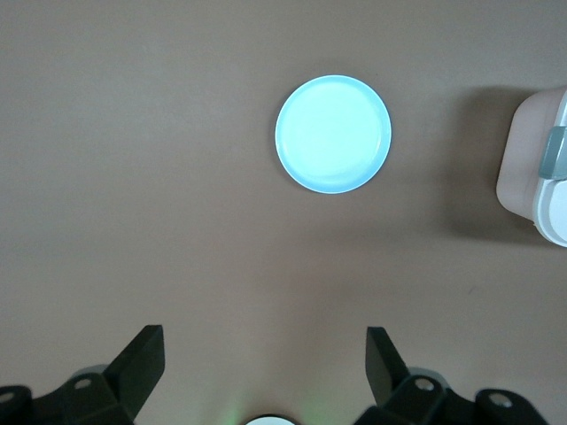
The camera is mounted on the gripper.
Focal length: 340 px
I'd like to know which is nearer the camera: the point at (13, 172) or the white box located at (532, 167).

white box located at (532, 167)

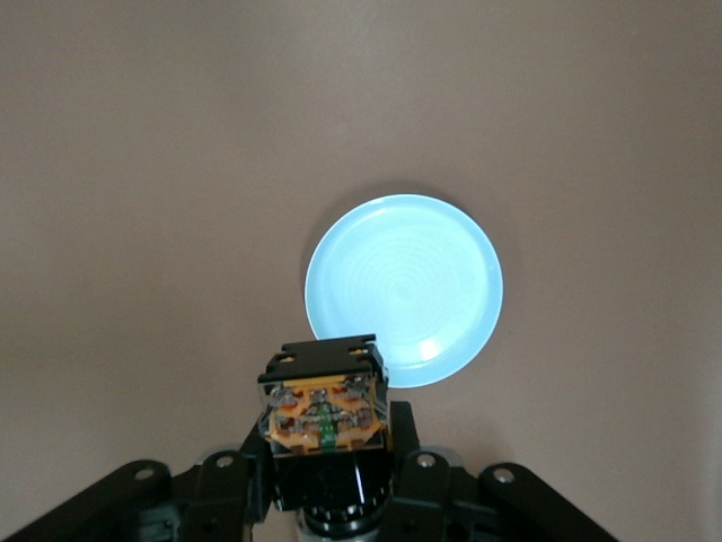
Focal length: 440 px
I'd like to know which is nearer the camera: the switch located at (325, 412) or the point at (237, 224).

switch located at (325, 412)

